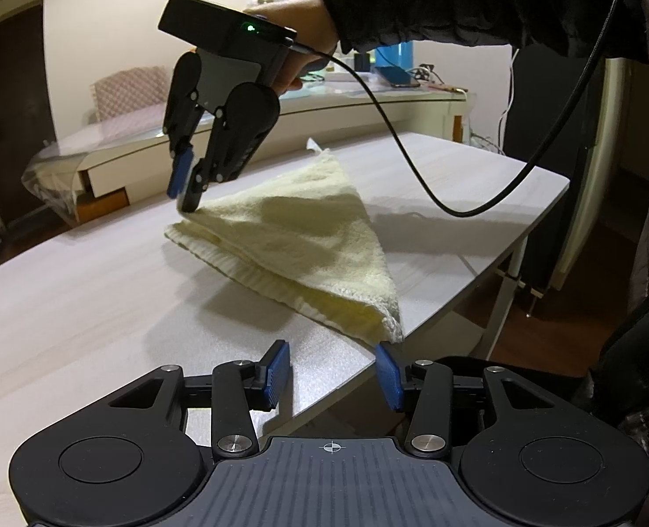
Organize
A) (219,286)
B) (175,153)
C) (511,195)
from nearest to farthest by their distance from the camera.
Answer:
1. (219,286)
2. (175,153)
3. (511,195)

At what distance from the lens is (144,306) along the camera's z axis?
0.686ft

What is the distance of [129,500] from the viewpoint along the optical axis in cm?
3.6

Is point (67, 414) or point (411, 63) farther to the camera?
point (411, 63)

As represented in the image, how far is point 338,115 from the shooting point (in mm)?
549

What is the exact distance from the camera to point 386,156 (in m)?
0.485

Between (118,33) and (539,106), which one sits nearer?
(539,106)

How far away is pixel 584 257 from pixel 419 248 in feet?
5.578

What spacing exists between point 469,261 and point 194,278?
0.212 meters

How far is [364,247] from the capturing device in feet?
0.800

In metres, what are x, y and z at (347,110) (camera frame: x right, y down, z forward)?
(0.042, -0.281, 0.556)

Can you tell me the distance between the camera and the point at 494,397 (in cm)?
7.3

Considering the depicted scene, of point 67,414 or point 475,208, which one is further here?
point 475,208

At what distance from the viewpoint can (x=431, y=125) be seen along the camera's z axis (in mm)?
744

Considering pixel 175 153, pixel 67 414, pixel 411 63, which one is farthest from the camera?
pixel 411 63

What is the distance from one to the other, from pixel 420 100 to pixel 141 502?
789 mm

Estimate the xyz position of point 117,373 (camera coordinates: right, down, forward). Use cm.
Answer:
(-12.2, 6.4, 15.7)

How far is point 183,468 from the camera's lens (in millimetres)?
47

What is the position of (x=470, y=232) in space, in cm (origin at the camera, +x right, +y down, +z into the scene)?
(13.3, -2.8, 27.7)

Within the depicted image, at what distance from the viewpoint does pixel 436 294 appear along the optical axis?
209mm

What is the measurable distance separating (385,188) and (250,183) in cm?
17.2

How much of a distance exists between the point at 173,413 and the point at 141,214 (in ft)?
1.162

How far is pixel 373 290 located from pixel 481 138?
982 mm
